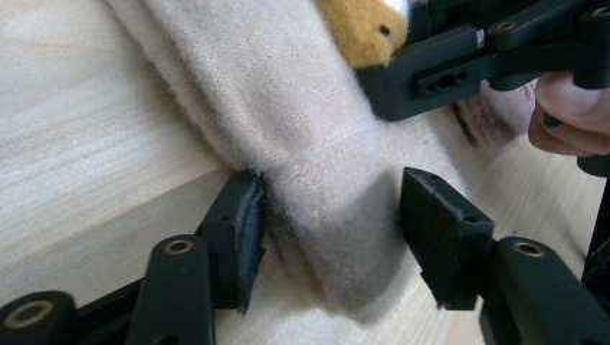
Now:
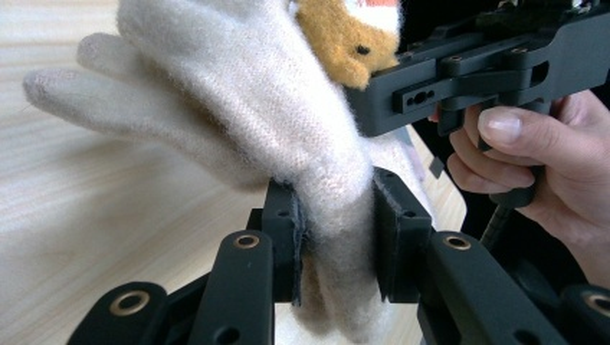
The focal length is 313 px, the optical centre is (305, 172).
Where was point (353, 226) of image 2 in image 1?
moved
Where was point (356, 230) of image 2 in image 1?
moved
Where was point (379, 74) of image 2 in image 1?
moved
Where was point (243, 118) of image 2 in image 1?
moved
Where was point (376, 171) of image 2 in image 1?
moved
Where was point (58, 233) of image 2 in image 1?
out of view
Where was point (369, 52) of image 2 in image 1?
moved
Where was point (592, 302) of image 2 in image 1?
on the gripper
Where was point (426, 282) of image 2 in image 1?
on the gripper
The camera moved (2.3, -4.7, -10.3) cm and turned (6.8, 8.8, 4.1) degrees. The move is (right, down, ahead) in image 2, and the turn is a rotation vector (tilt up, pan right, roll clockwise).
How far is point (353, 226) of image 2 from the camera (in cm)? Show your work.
Same point in image 1: it moved, so can't triangulate
Estimated depth ≈ 8.6 cm
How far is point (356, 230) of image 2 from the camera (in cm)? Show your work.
Same point in image 1: it moved, so can't triangulate
Estimated depth ≈ 8.6 cm
